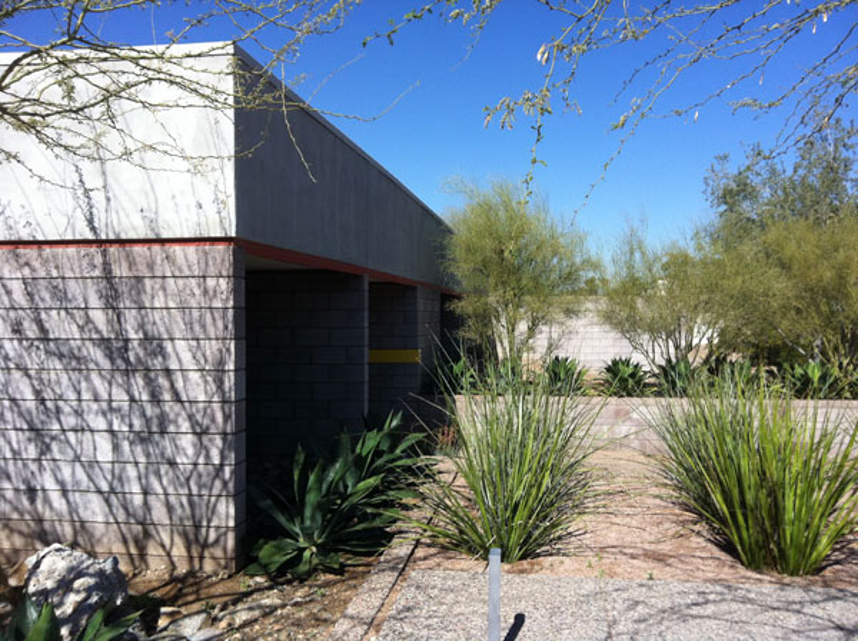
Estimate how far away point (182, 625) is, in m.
5.08
